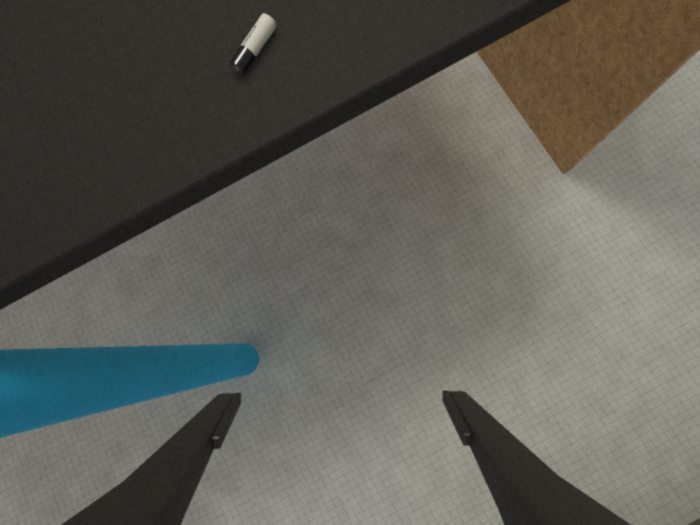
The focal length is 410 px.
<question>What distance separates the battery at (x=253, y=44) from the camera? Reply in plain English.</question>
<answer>13.2 inches from the camera.</answer>
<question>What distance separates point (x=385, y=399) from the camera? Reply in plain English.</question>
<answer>44.0 inches from the camera.</answer>
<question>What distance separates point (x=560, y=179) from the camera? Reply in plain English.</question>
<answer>46.6 inches from the camera.</answer>
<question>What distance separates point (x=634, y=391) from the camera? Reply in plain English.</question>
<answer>41.9 inches from the camera.</answer>
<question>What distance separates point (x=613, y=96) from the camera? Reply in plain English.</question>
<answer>34.6 inches from the camera.</answer>
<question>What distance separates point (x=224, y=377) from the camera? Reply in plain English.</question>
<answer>37.5 inches from the camera.</answer>
